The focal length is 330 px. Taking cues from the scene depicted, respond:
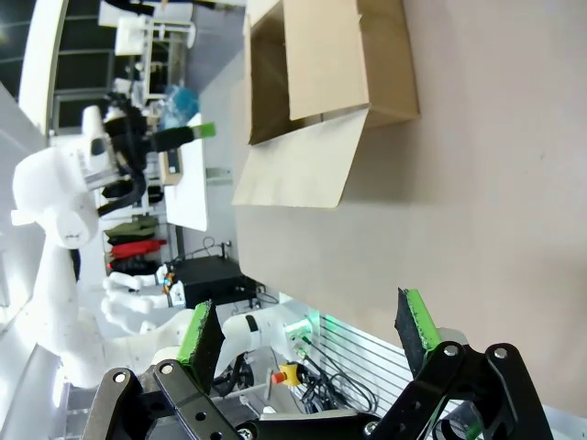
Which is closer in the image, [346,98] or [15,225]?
[346,98]

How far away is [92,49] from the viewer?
454.9 cm

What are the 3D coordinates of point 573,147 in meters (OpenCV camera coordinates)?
(0.291, -0.083, 0.253)

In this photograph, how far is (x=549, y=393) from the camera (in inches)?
11.00

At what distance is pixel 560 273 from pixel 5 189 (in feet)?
14.67

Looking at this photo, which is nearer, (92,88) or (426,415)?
(426,415)

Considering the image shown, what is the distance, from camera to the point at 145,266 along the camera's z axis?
17.007ft

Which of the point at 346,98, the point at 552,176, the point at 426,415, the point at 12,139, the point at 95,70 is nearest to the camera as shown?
the point at 426,415

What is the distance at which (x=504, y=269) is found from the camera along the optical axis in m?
0.34

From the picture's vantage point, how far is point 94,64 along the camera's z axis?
4628 millimetres

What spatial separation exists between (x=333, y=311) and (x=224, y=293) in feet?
7.39

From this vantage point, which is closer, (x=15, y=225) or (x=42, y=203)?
(x=42, y=203)

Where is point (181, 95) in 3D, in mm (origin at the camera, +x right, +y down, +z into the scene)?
(-1401, -1635, 3804)

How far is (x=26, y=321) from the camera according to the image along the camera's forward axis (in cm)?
299.4

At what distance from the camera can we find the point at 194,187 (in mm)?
1718

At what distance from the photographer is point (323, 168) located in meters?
0.42

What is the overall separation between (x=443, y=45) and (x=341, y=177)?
240 mm

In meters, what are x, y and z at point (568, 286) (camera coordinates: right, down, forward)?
(0.297, 0.064, 0.271)

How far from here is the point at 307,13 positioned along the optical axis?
0.41m

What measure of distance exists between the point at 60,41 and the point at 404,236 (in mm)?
6476

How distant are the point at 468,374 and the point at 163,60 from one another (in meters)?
6.08

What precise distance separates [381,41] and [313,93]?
11.8 centimetres

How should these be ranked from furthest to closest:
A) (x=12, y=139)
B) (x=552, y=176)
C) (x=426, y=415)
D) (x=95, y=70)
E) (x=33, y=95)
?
1. (x=95, y=70)
2. (x=33, y=95)
3. (x=12, y=139)
4. (x=552, y=176)
5. (x=426, y=415)
